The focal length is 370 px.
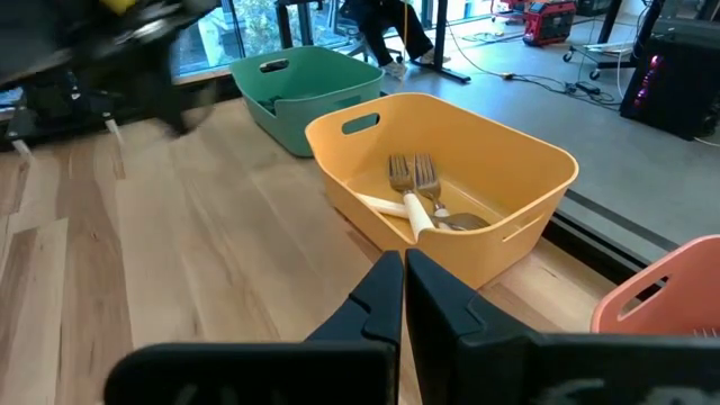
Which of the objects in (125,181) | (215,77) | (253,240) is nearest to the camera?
(253,240)

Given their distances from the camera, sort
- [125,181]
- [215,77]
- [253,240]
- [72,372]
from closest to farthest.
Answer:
1. [72,372]
2. [253,240]
3. [125,181]
4. [215,77]

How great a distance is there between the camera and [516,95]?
274.5 centimetres

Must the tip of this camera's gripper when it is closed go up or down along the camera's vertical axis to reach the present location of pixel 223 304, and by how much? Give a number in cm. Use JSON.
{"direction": "down", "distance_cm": 5.7}

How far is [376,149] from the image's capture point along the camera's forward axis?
1.283 ft

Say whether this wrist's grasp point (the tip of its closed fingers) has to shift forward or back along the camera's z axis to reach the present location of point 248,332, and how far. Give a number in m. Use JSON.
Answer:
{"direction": "forward", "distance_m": 0.142}

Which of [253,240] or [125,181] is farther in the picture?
[125,181]

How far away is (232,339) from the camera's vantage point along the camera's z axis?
0.248 m

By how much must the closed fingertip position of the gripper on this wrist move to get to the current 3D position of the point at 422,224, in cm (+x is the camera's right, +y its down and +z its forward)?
(3.6, -0.1, 19.3)

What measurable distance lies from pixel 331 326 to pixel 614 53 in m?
3.835

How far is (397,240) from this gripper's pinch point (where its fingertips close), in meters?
0.147

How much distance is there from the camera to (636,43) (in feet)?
8.492

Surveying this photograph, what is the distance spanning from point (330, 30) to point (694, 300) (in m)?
3.566

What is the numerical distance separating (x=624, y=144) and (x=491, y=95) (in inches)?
38.81

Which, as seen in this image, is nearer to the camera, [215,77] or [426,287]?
[426,287]

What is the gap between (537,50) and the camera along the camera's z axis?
3.599 meters

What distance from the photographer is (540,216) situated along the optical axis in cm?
25.2

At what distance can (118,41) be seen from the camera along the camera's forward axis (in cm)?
25.2

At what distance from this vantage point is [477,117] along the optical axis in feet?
1.070

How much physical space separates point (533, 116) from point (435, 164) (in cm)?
236.9

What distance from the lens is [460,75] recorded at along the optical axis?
10.003ft

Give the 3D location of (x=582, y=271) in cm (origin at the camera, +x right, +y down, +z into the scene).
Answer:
(16.8, 5.3, 28.1)

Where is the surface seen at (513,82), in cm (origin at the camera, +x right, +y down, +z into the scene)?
(119.0, -98.0, 293.2)

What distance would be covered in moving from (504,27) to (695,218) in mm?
3042

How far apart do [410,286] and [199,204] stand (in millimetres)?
342

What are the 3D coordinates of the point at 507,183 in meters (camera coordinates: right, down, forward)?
(0.125, -0.017, 0.321)

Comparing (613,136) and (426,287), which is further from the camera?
(613,136)
